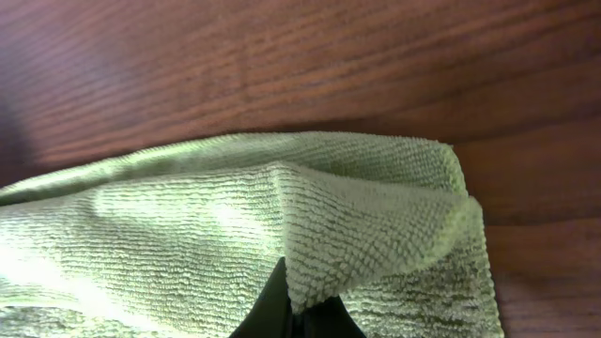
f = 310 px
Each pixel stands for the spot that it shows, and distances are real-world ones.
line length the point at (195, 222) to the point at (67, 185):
10.6 centimetres
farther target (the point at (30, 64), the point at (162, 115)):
the point at (30, 64)
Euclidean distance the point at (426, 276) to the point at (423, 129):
5.1 centimetres
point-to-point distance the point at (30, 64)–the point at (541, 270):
30.7 centimetres
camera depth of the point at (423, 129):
11.0 centimetres
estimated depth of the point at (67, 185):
18.0 centimetres
